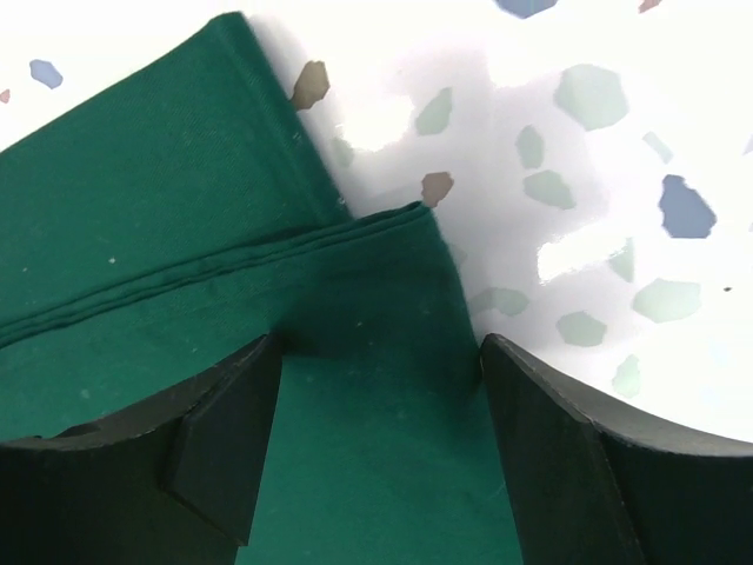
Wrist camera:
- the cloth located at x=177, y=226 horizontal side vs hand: Left
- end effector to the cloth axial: 2.4 cm
